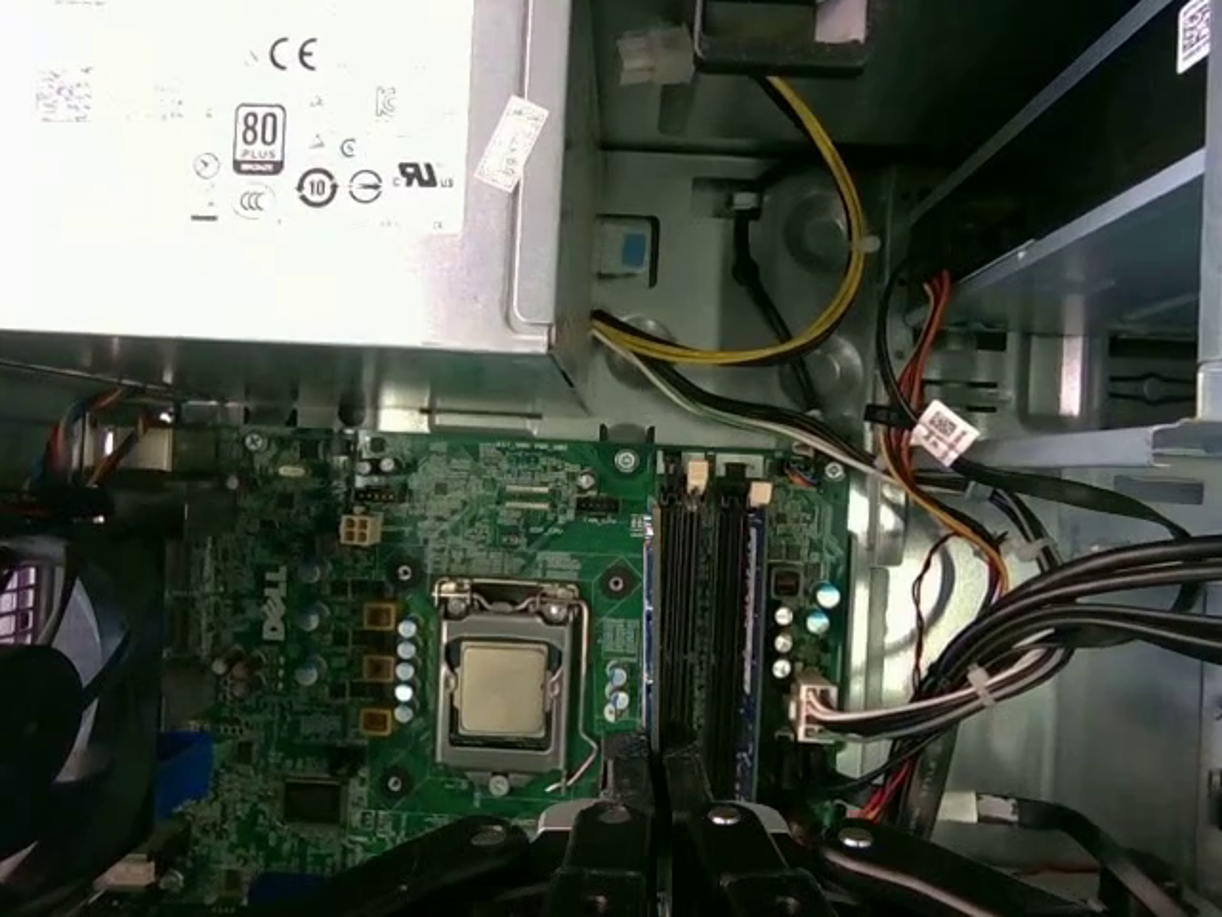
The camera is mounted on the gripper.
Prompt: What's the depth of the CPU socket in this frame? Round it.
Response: 26 cm, roughly.

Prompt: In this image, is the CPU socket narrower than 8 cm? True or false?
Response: true

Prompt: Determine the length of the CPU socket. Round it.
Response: It measures roughly 7 cm.

